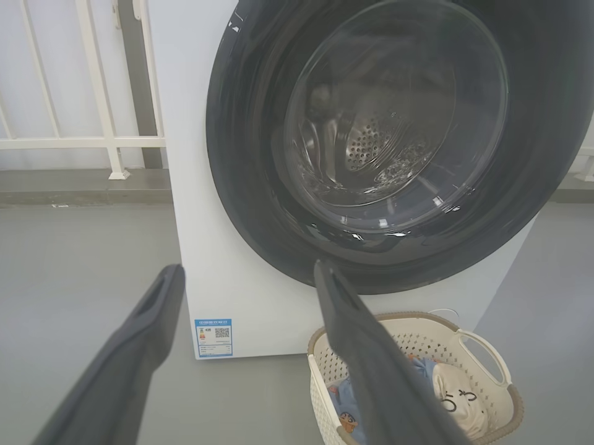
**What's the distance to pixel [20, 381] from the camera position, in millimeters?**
About 503mm.

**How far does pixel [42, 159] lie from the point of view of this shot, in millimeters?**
About 1190mm.

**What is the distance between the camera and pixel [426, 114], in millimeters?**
About 464mm.

